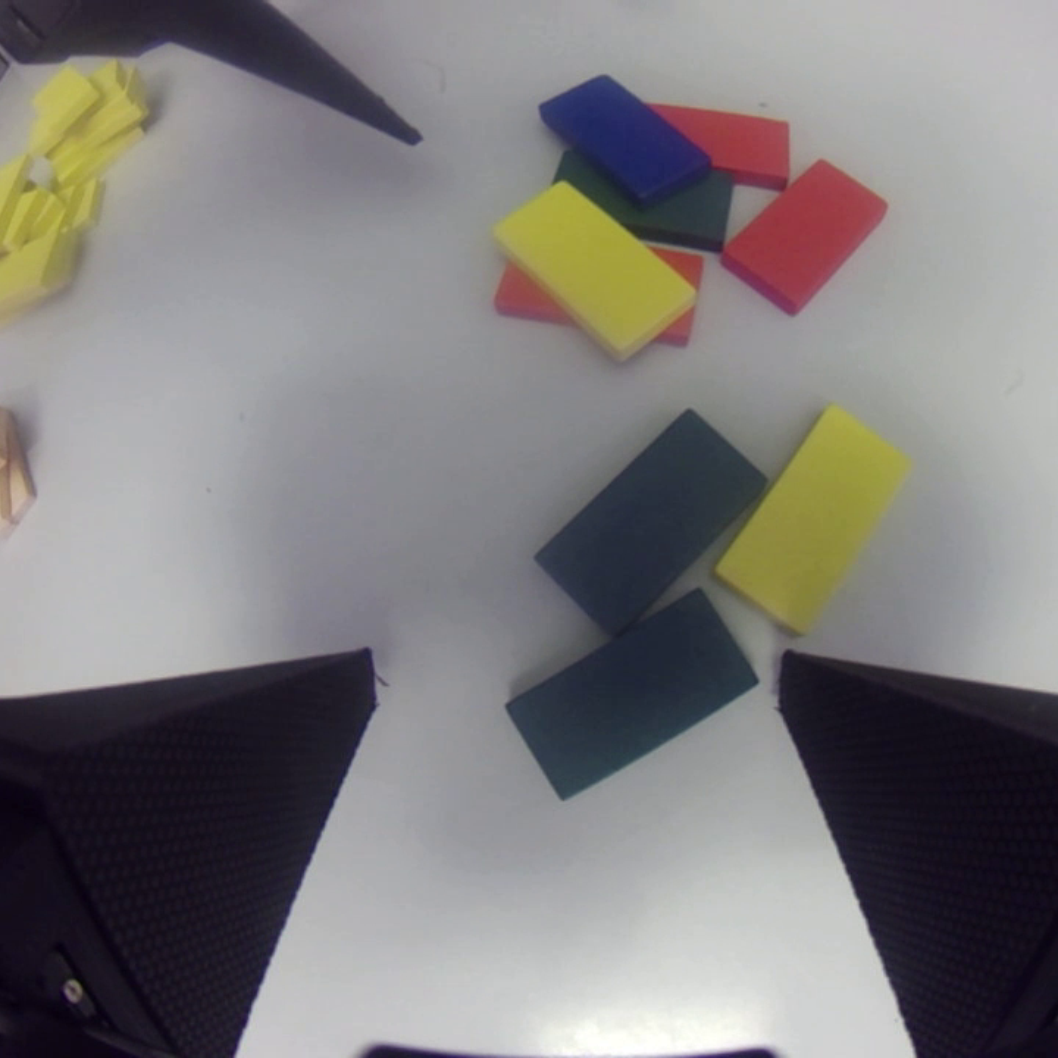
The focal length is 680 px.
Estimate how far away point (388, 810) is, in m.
0.119
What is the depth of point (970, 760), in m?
0.058
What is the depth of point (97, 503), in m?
0.142
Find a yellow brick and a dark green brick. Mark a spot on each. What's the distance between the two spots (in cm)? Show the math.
Yellow brick: pixel (816, 516), depth ≈ 12.2 cm
Dark green brick: pixel (634, 691), depth ≈ 11.7 cm
Gap in the image plane ≈ 4.7 cm
Depth gap = 12.2 - 11.7 = 0.5 cm
Straight-line distance = √(gap in the image plane² + depth gap²) = √(4.7² + 0.5²) = 4.7 cm
